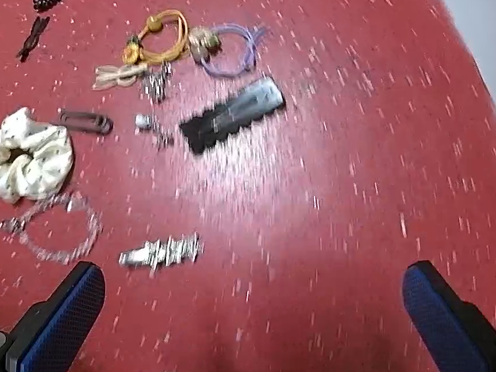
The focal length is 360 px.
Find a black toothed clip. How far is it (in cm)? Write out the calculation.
Position in the image: (233, 115)
Endpoints: (186, 141), (278, 88)
Span in the image = √((278 − 186)² + (141 − 88)²) = 106 px
True span ≈ 8.1 cm
Distance from the camera = focal length × true span ÷ span in the image = 360 × 8.1 ÷ 106 = 27.5 cm
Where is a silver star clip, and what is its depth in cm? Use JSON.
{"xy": [161, 252], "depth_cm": 24.7}
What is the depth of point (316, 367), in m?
0.227
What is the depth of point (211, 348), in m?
0.236
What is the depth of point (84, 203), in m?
0.265
